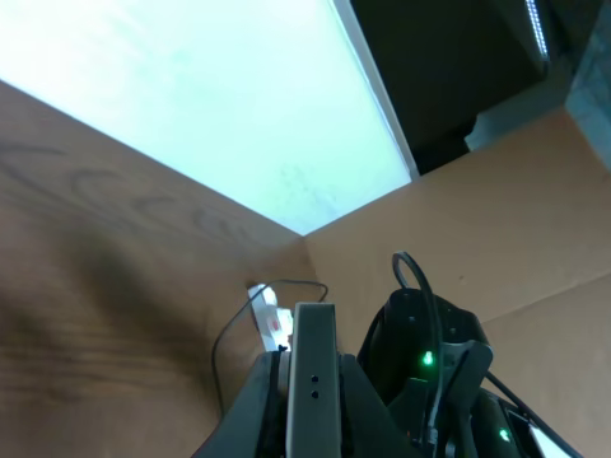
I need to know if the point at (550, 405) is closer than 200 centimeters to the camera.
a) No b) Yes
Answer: b
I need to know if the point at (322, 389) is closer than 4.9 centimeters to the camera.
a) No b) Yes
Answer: a
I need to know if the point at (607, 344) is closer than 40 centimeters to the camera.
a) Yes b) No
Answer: b
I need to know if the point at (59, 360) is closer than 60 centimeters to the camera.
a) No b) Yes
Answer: b
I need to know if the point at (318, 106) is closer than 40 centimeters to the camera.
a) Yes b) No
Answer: b
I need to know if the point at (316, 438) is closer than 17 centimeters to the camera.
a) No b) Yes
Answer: b
